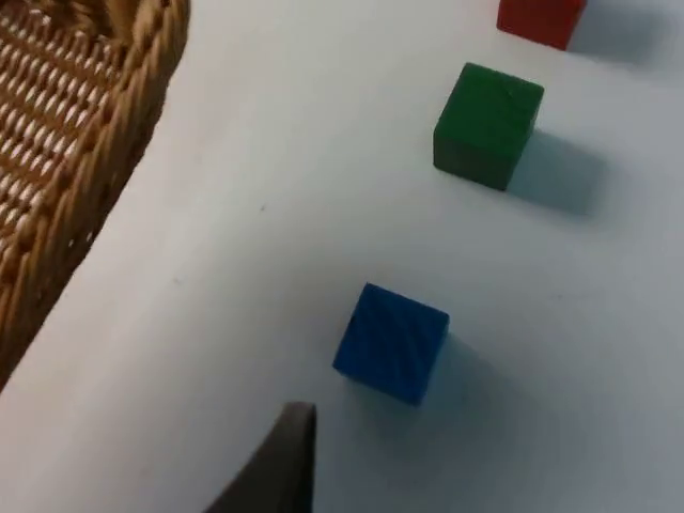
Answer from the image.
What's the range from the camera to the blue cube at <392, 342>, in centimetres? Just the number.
35.3
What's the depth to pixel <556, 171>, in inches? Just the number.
16.8
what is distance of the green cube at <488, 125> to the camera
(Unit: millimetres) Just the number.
389
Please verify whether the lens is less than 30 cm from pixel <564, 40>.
no
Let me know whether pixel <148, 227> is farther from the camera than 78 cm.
no
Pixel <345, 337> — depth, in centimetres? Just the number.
35.8
